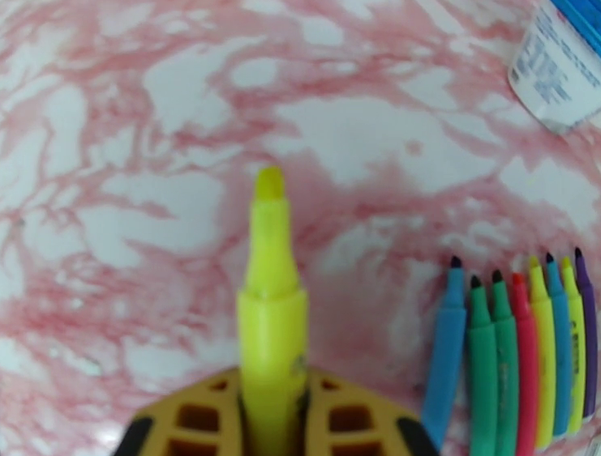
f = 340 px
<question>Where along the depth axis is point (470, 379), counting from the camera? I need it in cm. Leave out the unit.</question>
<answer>14.0</answer>
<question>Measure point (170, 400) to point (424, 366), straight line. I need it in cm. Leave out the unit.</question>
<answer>12.4</answer>
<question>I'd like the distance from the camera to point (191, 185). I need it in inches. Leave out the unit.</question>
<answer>6.6</answer>
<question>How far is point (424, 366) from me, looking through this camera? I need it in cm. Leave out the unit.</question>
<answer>14.7</answer>
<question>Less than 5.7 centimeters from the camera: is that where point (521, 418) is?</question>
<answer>No</answer>
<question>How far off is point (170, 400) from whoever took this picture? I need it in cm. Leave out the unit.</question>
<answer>6.8</answer>
